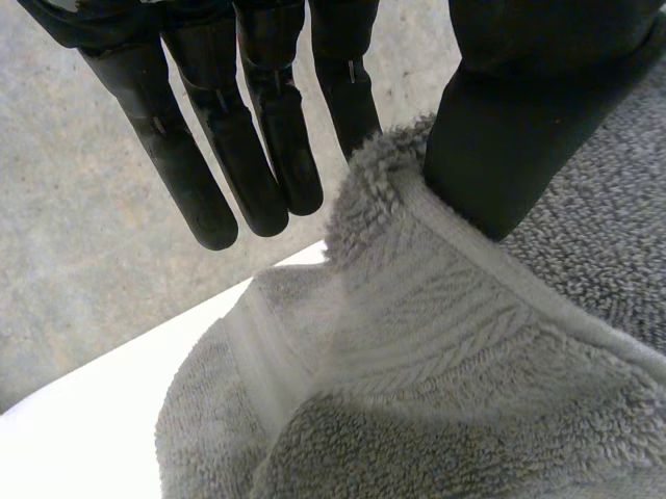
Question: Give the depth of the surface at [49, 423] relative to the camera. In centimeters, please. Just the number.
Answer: 40.2

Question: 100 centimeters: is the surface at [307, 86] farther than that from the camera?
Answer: No.

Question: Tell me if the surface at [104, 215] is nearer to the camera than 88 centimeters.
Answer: Yes.

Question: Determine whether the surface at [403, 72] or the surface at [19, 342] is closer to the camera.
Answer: surface at [19, 342]

